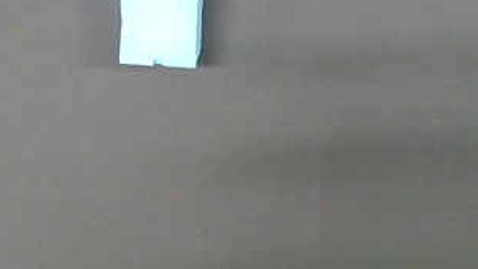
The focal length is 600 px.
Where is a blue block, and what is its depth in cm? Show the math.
Position in the image: (159, 22)
Edges: (120, 22), (202, 25)
Span in pixels = √((202 − 120)² + (25 − 22)²) = 82 px
True span ≈ 6.5 cm
Distance from the camera = focal length × true span ÷ span in pixels = 600 × 6.5 ÷ 82 = 47.6 cm
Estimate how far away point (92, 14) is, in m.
0.53
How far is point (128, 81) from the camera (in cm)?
54.6
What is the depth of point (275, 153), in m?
0.57
